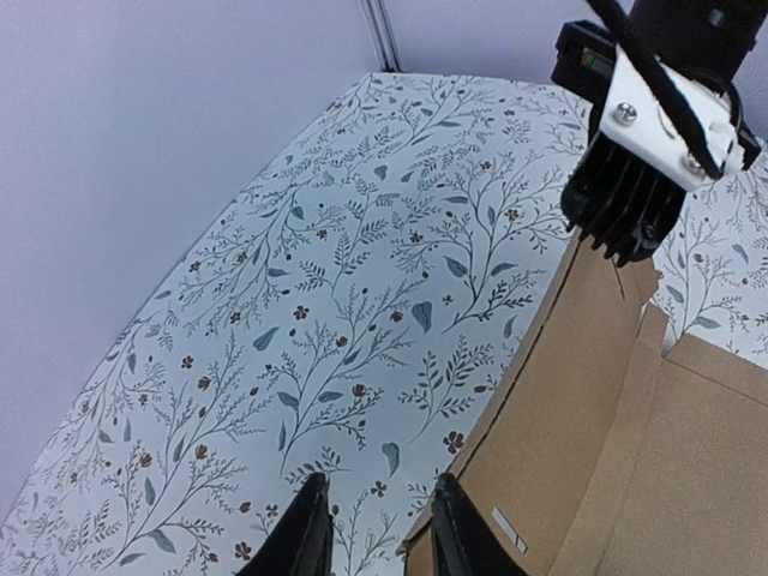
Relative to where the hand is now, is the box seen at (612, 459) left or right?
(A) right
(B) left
(A)
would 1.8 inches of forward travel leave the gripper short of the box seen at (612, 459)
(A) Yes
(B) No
(A)
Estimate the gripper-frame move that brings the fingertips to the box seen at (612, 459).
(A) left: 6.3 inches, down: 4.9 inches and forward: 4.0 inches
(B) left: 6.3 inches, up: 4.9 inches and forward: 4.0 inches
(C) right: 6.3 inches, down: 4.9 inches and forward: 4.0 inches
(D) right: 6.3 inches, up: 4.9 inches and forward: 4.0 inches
(C)
